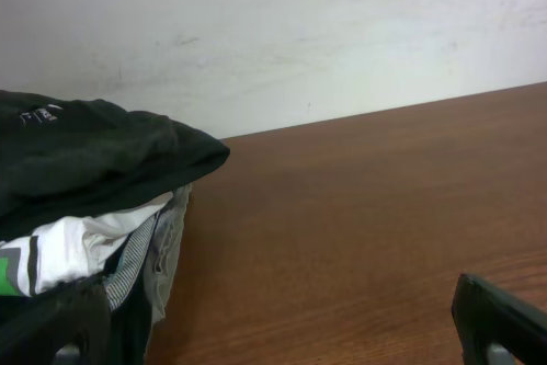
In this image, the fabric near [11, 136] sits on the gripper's left.
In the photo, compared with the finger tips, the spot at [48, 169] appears higher.
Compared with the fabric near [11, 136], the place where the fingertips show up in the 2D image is lower.
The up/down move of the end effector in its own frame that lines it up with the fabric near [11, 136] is 2.3 cm down.
